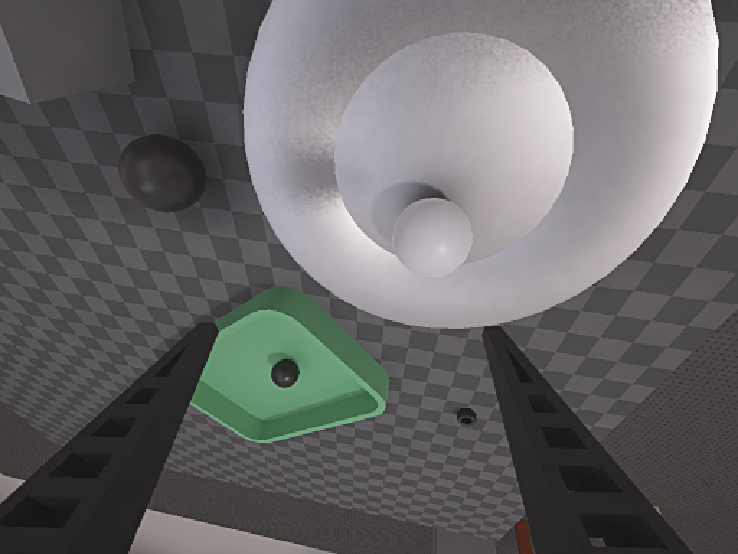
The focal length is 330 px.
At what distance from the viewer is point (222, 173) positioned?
0.206 meters

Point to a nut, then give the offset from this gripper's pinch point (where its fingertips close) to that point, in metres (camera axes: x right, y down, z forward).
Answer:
(466, 417), offset (0.099, 0.117, 0.205)

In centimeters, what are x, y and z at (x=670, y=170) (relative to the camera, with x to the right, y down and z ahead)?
(13.7, -4.8, 14.9)

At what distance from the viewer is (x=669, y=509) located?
1.728 meters

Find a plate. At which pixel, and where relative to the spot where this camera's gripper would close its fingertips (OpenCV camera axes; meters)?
(480, 133), offset (0.062, -0.088, 0.058)

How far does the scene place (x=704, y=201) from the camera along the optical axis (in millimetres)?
168

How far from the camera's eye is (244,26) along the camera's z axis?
0.511 ft

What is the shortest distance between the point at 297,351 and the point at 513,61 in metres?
0.261

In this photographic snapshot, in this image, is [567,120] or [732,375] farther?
[732,375]

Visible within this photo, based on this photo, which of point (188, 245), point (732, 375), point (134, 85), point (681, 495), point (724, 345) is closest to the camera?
point (134, 85)

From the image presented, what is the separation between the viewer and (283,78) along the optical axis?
0.506 ft

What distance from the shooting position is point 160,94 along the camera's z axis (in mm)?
182

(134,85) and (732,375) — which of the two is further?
(732,375)

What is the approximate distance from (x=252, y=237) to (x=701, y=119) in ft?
0.796

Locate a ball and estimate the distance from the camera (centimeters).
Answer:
(431, 237), 15.8 centimeters

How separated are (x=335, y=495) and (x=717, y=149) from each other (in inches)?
23.41

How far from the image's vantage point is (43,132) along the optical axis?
0.687 ft

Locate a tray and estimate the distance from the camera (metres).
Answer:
(268,341), 0.299 metres

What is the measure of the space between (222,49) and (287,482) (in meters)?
0.576

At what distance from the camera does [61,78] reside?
0.468 ft

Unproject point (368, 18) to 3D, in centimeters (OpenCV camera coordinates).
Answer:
(0.0, -10.9, 13.8)
